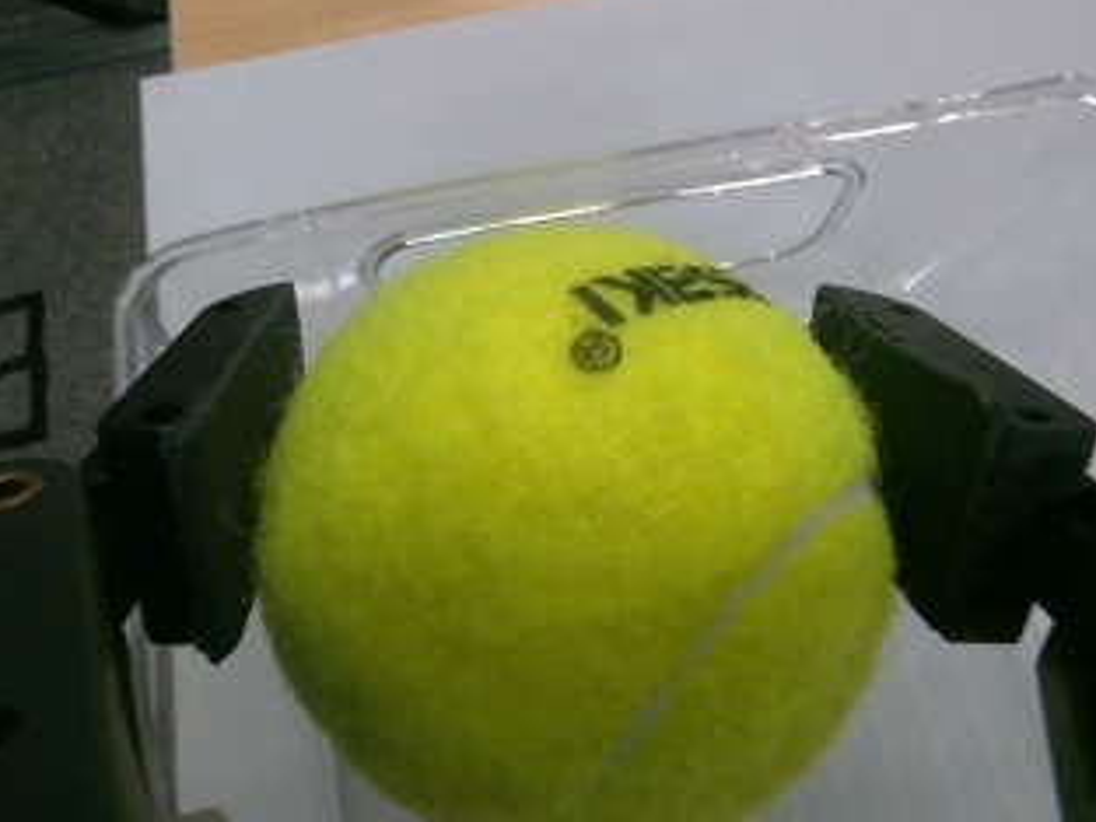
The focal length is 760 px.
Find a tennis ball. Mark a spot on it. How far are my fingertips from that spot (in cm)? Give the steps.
Where the fingertips would meet: pixel (537, 369), depth ≈ 10.8 cm
Tennis ball: pixel (572, 540), depth ≈ 6.5 cm
Forward = object depth - fingertip depth = 6.5 - 10.8 = -4.3 cm
Right of the fingertips ≈ 0.1 cm
Down from the fingertips ≈ 1.6 cm
Distance = √(forward² + right² + down²) = √((-4.3)² + 0.1² + 1.6²) = 4.6 cm
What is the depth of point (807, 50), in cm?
21.2
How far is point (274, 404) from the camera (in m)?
0.097
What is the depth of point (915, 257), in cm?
18.9
